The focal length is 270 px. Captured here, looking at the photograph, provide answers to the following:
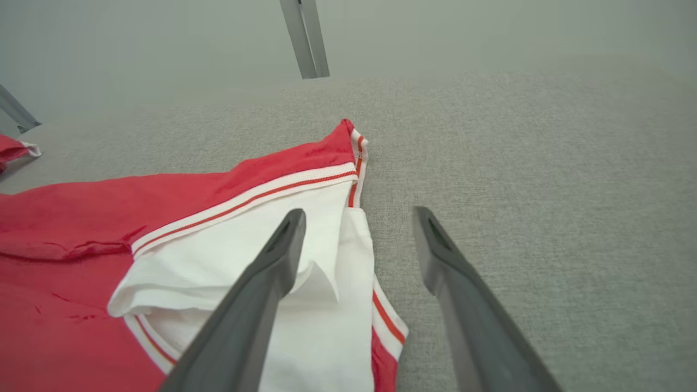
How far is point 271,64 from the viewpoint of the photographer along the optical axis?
0.671 metres

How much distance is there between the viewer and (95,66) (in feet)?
2.348

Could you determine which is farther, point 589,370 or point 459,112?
point 459,112

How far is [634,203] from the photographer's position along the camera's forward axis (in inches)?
6.63

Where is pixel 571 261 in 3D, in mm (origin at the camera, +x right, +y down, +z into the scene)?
(127, 38, 150)

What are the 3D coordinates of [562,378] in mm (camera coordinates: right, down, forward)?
(97, 83, 118)

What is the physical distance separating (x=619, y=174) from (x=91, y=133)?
58.7 cm

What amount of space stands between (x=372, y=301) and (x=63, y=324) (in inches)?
7.62

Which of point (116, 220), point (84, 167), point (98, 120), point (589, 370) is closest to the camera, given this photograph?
point (589, 370)

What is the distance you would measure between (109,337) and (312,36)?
64.4 cm

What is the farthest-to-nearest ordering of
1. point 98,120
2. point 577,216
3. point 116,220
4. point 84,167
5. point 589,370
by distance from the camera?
1. point 98,120
2. point 84,167
3. point 116,220
4. point 577,216
5. point 589,370

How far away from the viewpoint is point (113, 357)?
141 millimetres

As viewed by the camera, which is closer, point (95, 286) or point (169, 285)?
point (169, 285)

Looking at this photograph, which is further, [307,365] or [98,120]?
[98,120]

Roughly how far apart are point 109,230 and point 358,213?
19.5cm

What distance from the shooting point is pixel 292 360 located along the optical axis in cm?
12.2

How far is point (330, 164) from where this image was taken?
199mm

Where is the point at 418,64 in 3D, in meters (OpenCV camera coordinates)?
(0.164, -0.306, 0.626)

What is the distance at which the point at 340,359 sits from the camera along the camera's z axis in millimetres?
122

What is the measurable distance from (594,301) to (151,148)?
1.306 feet

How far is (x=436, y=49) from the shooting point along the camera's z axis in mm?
598

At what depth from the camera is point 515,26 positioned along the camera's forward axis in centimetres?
54.8

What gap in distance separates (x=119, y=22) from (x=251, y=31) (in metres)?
0.335
